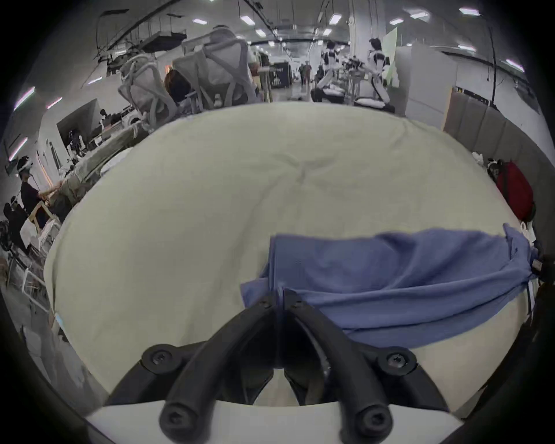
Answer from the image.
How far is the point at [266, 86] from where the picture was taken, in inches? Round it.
approx. 42 inches
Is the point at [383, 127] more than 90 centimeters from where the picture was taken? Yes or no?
no
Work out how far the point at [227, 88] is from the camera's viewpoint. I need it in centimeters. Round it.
approx. 83 centimeters
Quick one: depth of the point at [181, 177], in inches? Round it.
approx. 11 inches
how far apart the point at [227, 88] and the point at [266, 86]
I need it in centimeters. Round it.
approx. 41 centimeters
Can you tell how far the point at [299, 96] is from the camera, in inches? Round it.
approx. 131 inches
